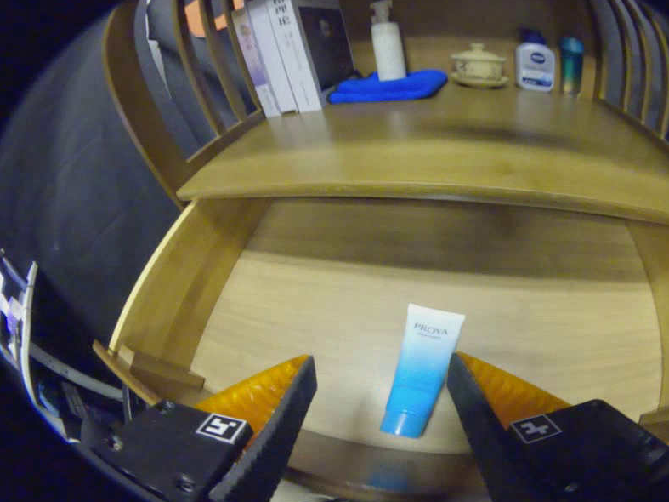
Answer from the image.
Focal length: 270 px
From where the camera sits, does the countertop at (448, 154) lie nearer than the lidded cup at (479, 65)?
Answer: Yes
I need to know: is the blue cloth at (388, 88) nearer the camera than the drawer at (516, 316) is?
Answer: No
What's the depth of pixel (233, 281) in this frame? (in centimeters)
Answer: I'd say 30.9 cm.
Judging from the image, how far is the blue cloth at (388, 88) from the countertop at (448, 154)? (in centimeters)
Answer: About 19.4 cm.
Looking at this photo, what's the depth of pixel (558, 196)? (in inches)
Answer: Looks like 4.5 in.
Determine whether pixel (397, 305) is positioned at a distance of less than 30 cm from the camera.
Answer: Yes
